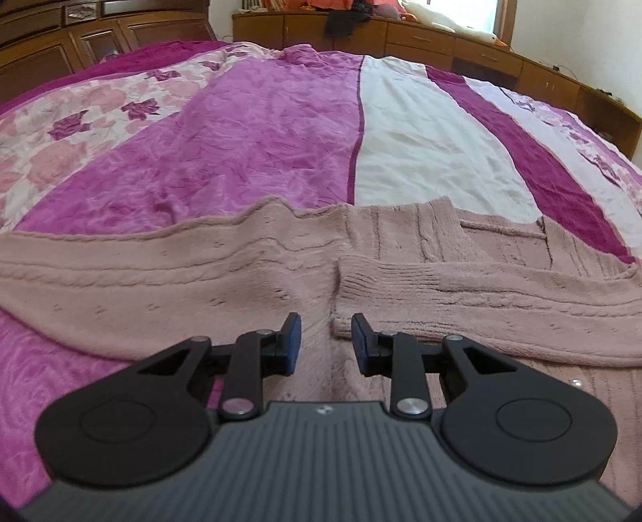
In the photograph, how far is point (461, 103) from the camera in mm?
711

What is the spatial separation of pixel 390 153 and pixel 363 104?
23.5 centimetres

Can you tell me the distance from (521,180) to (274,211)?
0.41 metres

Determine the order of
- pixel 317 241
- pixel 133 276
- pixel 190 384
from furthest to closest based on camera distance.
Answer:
pixel 317 241
pixel 133 276
pixel 190 384

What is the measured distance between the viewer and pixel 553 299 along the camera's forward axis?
0.745 feet

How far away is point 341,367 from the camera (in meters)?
0.17

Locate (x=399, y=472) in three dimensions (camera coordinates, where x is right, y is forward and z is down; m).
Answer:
(0.013, 0.040, 0.040)

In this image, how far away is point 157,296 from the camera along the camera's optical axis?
0.19 meters

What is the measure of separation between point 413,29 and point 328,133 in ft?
6.69

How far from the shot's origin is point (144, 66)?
0.62m

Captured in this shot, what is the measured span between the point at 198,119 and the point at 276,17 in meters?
2.02

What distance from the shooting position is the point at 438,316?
0.20m

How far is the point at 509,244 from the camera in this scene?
0.29 meters

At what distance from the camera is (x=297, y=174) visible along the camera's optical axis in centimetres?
35.8

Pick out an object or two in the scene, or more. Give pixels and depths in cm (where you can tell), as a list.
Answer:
- bed (261, 133): 41.8 cm
- dusty-pink knitted cardigan (249, 276): 20.4 cm
- sleeve (461, 301): 21.8 cm
- dark wooden headboard (80, 36)

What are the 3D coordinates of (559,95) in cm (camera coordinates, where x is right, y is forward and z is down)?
(190.9, 161.7, -123.9)

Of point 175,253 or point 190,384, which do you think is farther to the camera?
point 175,253

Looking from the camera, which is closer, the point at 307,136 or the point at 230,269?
the point at 230,269
